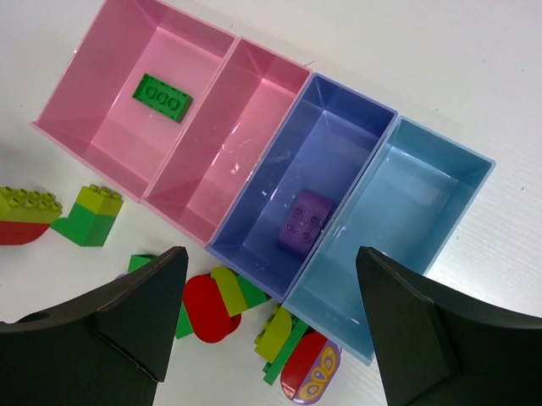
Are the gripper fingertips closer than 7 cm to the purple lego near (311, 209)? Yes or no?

No

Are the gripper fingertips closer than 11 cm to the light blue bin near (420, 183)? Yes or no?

No

